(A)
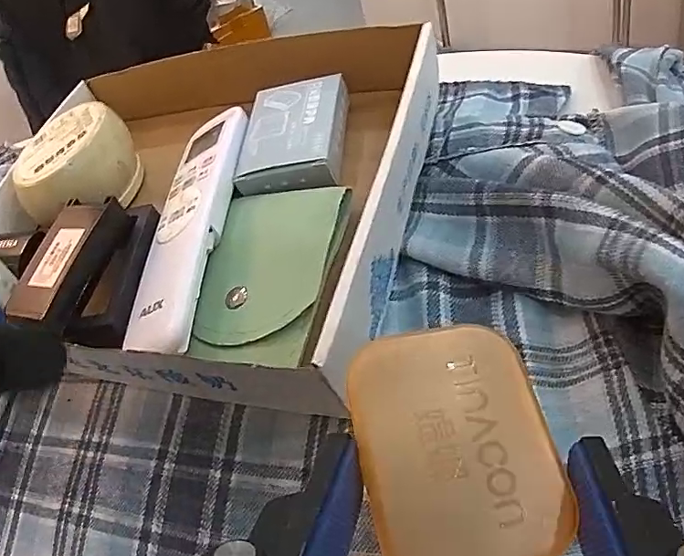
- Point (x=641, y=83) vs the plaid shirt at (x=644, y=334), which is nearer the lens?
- It's the plaid shirt at (x=644, y=334).
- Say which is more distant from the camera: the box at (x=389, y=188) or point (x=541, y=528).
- It would be the box at (x=389, y=188).
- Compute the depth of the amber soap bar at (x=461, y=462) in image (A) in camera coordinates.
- Approximately 0.11 m.
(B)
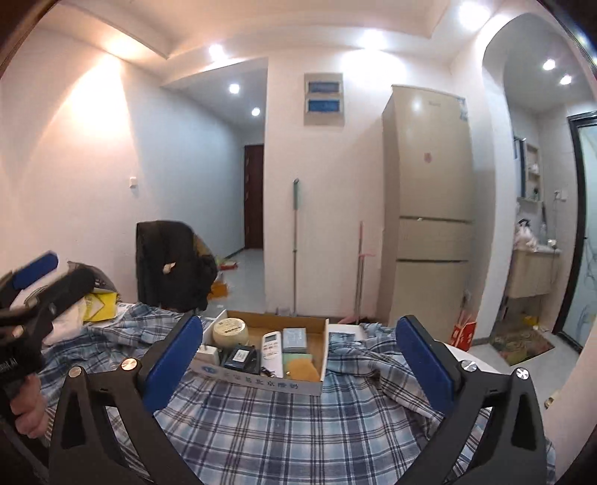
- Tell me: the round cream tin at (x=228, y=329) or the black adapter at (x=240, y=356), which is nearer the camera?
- The black adapter is nearer the lens.
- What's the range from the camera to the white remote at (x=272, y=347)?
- That's 0.41 m.
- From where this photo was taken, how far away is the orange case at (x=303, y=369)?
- Roughly 0.35 m from the viewpoint.
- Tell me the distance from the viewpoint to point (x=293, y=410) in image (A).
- About 0.19 m.
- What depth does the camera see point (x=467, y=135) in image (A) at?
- Somewhere near 0.24 m.
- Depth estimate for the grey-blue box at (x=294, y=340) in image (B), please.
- Close to 0.43 m.
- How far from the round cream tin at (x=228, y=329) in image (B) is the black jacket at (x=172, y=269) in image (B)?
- About 1.25 m, straight-line.
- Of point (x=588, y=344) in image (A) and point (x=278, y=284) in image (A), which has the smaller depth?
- It looks like point (x=588, y=344) in image (A) is nearer.
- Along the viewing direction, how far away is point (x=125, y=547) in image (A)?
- Close to 0.18 m.
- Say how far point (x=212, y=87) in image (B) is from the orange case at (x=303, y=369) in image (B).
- Around 3.00 m.
